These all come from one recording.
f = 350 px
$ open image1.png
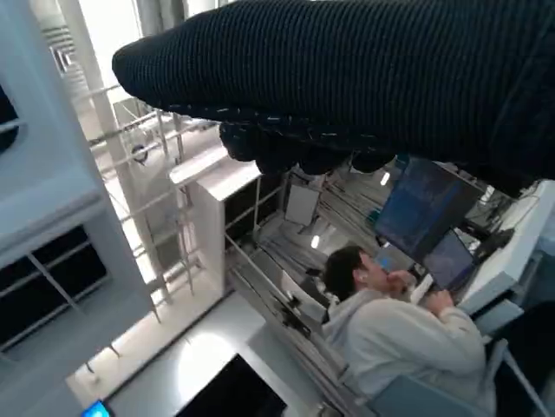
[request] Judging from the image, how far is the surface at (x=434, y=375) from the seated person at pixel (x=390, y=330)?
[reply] around 7.6 inches
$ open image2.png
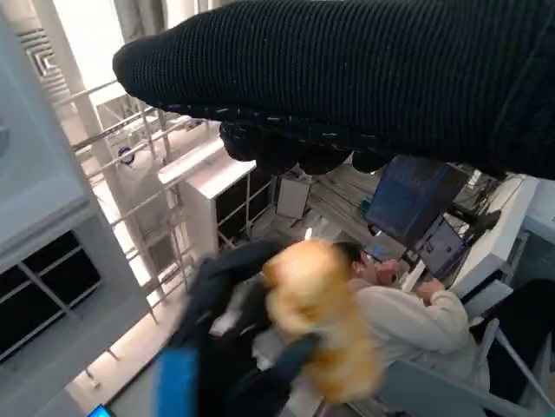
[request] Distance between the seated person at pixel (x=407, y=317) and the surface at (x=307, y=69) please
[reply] around 41.9 inches
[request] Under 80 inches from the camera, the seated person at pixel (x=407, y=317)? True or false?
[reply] true
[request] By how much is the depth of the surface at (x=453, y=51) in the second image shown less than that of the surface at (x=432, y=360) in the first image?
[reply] 36.6 inches
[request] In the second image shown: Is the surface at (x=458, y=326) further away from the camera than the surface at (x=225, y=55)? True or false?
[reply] true
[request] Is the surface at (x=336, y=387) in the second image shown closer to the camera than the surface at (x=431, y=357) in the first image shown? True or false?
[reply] true
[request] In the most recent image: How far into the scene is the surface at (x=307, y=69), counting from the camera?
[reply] around 2.8 inches
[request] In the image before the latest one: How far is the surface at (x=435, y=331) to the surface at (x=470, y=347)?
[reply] around 4.1 inches
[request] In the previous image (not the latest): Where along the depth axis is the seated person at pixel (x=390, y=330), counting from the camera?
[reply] around 40.6 inches
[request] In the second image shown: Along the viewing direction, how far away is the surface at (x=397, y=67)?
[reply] around 2.6 inches
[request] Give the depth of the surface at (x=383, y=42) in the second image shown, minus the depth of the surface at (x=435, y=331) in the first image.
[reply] -36.3 inches
